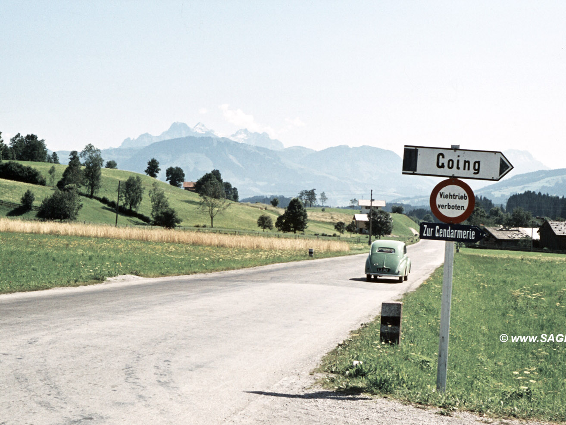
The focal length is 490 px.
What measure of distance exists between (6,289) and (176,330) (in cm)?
733

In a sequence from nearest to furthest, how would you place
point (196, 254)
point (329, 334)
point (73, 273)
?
point (329, 334) → point (73, 273) → point (196, 254)

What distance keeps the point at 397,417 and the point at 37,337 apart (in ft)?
21.0

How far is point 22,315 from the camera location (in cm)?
1064

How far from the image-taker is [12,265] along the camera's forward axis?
19694 millimetres

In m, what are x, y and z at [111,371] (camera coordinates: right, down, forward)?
(-2.42, 2.24, 6.92)

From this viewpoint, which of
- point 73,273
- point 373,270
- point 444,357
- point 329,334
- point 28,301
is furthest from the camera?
point 373,270

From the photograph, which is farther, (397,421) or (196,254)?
(196,254)

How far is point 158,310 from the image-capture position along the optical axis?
1226 cm

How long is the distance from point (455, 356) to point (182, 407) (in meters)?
5.88

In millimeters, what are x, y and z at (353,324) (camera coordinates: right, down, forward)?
(1685, 2680, 11792)

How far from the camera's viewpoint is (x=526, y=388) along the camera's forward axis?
7324 millimetres

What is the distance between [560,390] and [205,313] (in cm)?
767

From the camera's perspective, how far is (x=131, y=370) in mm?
7006

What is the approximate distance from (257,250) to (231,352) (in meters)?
33.7

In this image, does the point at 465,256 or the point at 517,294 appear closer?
the point at 517,294

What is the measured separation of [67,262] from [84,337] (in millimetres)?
14835

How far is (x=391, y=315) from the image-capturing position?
9160mm

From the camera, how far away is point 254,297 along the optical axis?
15.5 metres

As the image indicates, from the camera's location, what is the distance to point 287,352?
8656 millimetres

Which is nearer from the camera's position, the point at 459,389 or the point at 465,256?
the point at 459,389

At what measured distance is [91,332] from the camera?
30.5 ft

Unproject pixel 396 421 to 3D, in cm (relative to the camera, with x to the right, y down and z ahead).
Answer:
(124, 228, 537)
